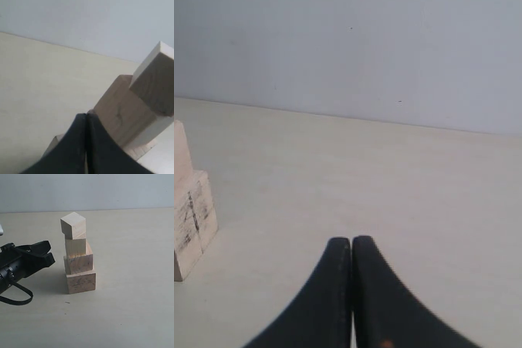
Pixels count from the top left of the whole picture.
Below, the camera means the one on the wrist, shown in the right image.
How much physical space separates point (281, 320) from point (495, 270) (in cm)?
35.6

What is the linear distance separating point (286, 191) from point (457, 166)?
253 mm

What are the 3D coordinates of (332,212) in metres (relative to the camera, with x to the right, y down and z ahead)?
(-0.019, 0.047, 0.463)

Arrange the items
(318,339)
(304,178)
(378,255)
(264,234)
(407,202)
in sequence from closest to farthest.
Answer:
(318,339) < (378,255) < (264,234) < (407,202) < (304,178)

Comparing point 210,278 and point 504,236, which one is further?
point 504,236

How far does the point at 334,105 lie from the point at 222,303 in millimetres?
449

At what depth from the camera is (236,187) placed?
50.8 centimetres

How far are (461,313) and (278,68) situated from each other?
1.755ft

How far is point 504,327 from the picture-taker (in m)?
0.33

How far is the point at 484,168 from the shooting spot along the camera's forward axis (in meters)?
0.56

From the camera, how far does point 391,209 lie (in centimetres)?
46.9

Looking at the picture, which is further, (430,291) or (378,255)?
(430,291)

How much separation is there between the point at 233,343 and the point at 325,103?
1.597ft

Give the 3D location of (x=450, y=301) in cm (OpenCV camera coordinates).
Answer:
(9.3, 11.5, 35.3)

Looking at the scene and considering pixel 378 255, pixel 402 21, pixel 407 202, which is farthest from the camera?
pixel 402 21

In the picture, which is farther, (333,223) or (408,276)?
(333,223)

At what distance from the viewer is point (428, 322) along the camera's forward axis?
7.3 centimetres

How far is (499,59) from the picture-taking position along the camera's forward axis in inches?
23.46

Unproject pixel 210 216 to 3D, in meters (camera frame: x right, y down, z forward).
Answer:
(-0.147, 0.045, 0.411)

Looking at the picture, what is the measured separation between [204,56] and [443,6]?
1.489ft

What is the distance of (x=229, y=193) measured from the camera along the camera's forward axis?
49.7cm

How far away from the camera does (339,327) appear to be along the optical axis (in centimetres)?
7.3

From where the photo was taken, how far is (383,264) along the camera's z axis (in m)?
0.10
